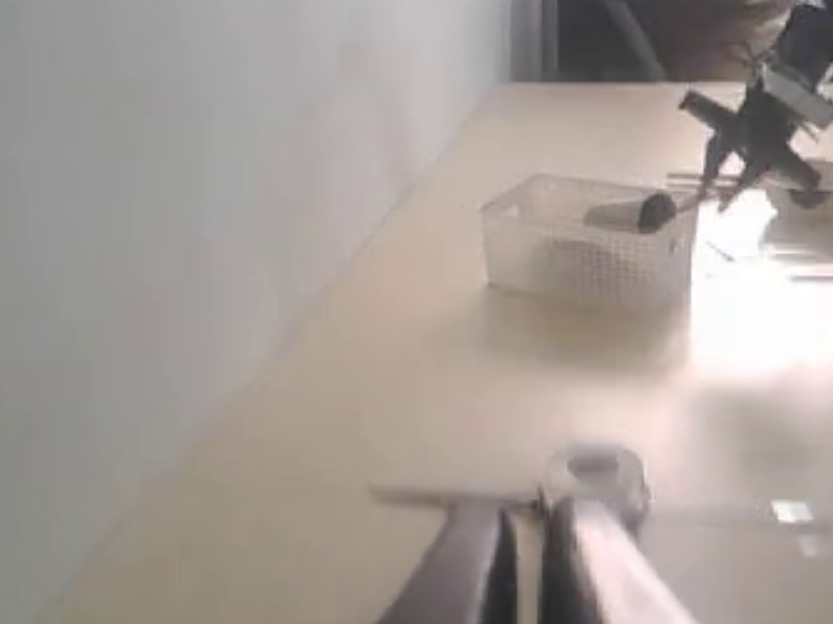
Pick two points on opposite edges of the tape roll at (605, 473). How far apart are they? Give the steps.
Physical span ≈ 7.2 cm
Edge pixels: (548, 464), (650, 496)
Span in the image = √((650 - 548)² + (496 - 464)²) = 107 px
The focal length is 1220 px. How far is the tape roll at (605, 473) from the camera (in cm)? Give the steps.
Depth = focal length × physical span / span in the image = 1220 × 7.2 / 107 = 82.1 cm
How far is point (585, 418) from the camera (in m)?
0.92
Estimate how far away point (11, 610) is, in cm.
69.1
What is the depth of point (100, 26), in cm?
73.3
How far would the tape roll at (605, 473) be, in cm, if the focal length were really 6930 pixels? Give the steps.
Depth = focal length × physical span / span in the image = 6930 × 7.2 / 107 = 466.3 cm
